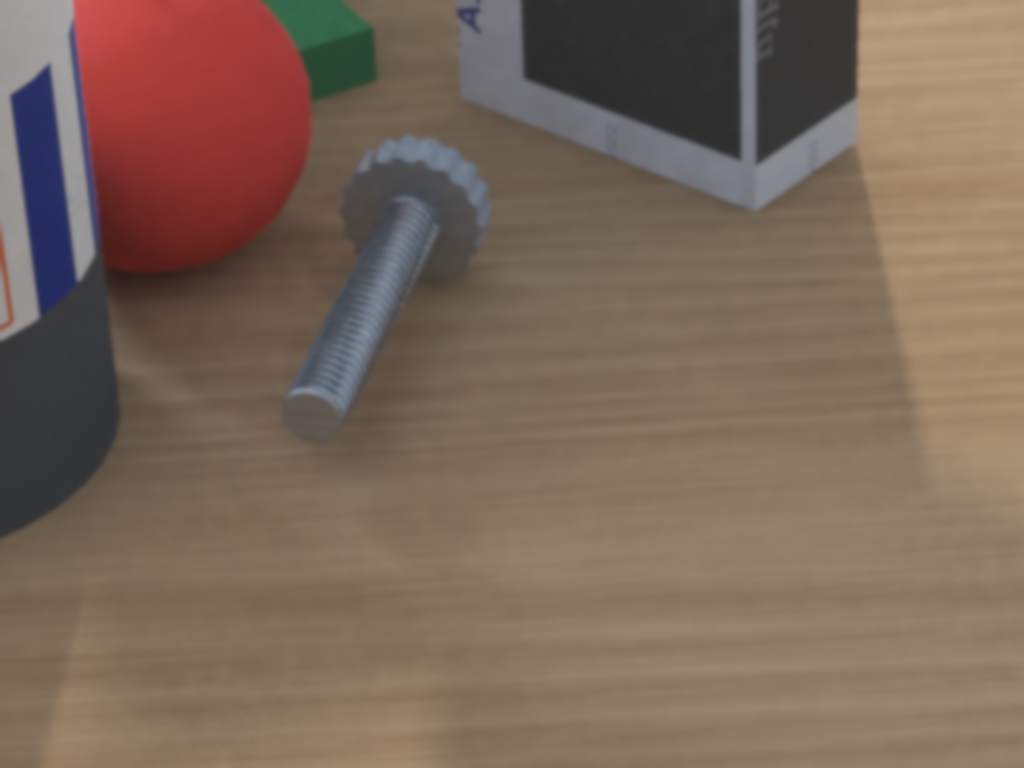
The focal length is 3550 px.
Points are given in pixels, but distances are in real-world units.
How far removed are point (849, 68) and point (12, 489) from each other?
0.202 metres

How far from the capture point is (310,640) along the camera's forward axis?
60.5 centimetres

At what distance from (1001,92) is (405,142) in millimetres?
141

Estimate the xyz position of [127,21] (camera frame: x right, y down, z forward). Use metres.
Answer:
(-0.073, -0.069, 0.674)

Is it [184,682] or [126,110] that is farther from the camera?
[126,110]

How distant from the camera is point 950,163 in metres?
0.729

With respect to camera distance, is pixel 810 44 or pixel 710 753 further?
pixel 810 44

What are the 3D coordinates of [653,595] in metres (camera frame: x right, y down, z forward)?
(0.024, 0.036, 0.612)

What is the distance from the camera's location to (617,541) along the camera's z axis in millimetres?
625

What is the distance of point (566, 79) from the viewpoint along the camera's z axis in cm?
73.4

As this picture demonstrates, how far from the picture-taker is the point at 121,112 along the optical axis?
66.8 centimetres

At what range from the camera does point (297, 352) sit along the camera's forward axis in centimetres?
67.9

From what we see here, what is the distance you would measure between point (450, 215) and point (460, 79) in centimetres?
7.5

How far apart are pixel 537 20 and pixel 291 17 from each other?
0.063m

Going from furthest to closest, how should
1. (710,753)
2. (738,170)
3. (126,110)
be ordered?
(738,170) > (126,110) > (710,753)

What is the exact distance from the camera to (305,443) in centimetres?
65.4

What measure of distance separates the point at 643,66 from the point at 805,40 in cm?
3.4

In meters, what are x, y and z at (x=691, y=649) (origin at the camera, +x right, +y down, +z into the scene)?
(0.030, 0.045, 0.599)

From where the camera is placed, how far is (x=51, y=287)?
0.620m

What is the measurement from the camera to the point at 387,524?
2.074ft

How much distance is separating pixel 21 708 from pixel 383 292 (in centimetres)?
11.5

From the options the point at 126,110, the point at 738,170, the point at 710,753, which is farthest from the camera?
the point at 738,170
